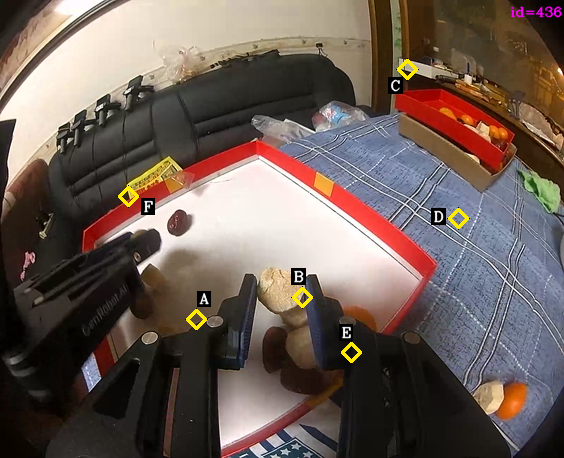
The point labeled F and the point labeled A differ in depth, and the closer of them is the point labeled A.
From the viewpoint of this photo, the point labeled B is 115 millimeters away.
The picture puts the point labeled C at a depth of 658 millimeters.
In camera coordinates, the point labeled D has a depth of 192 millimeters.
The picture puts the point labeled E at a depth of 60 millimeters.
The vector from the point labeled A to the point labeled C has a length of 1157 millimeters.
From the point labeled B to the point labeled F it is 1085 millimeters.
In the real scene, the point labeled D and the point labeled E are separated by 237 millimeters, point to point.
